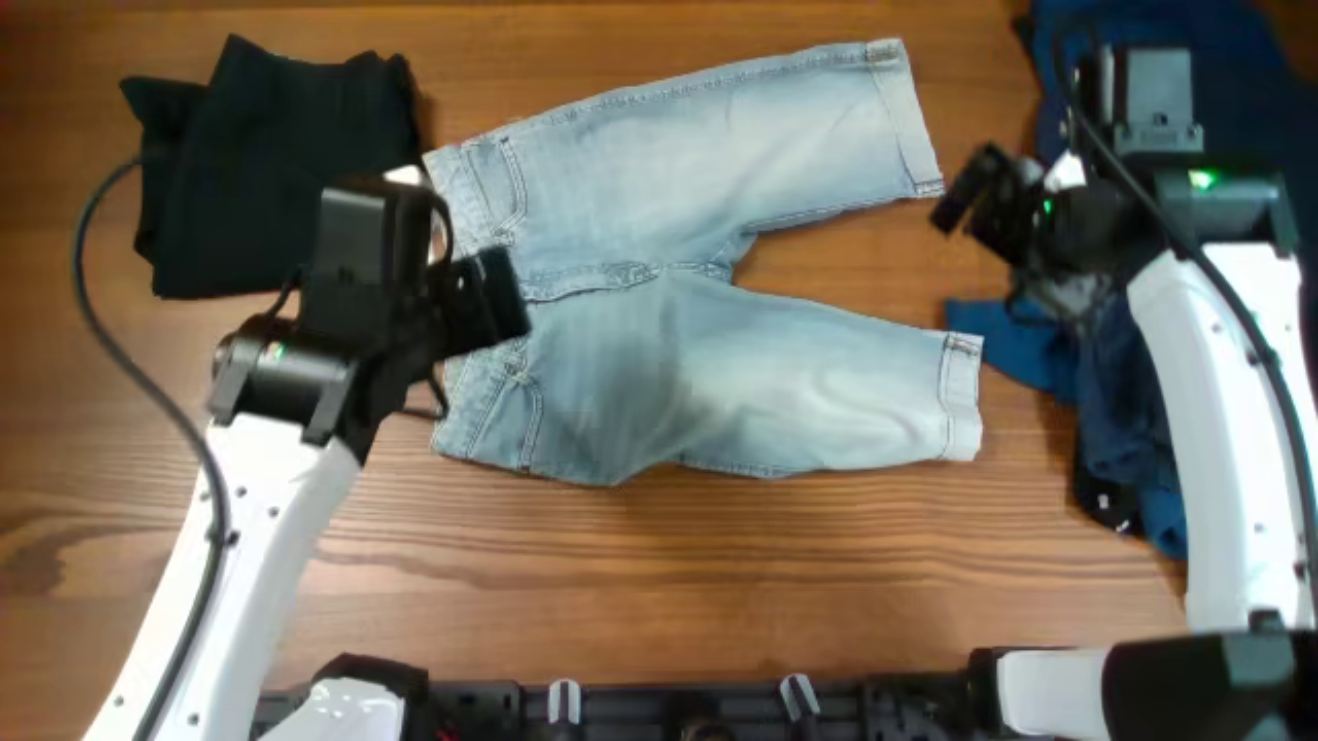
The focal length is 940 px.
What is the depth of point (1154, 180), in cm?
46.8
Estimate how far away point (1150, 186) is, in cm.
47.0
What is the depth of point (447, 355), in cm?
65.4
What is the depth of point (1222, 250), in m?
0.456
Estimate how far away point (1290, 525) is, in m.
0.411
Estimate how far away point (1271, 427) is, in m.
0.426
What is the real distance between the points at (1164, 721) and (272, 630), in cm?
42.1
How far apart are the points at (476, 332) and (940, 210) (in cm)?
33.7
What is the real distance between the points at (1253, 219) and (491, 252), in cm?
45.6
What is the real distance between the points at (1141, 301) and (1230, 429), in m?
0.084
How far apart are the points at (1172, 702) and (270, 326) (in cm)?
47.1
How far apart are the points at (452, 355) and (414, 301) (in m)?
0.069
